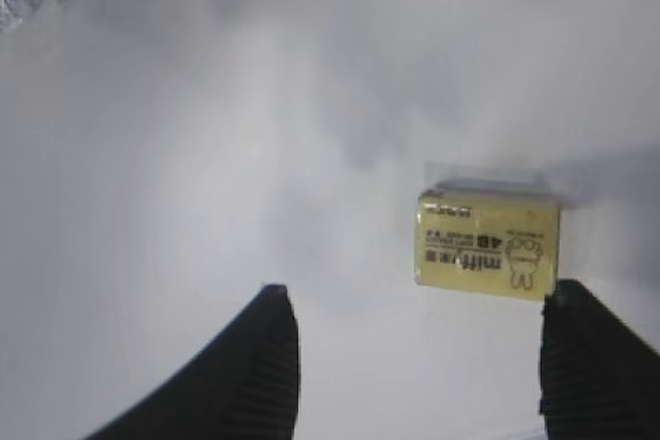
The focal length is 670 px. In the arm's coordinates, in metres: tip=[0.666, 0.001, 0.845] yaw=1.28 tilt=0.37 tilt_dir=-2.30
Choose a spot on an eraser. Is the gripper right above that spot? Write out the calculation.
Eraser: at (487, 244)
Where the gripper would land: (442, 260)
Gap right in the image ≈ 0.009 m
Gap up in the image ≈ 0.005 m
Image right, in the arm's axes = (cos(yaw), sin(yaw)) = (cos(1.28), sin(1.28)) = (0.287, 0.958)
Image up, in the arm's axes = (-sin(yaw), cos(yaw)) = (-0.958, 0.287)
Move = gap right × image right + gap up × image up = 0.009 × (0.287, 0.958) + 0.005 × (-0.958, 0.287) = (-0.002, 0.010) m
New position = tip + move = (0.666, 0.001) + (-0.002, 0.010) = (0.664, 0.011) m
Length of the move = √((-0.002)² + 0.010²) = 0.010 m
Lined up (within 0.02 m)? 0.010 < 0.02, so yes
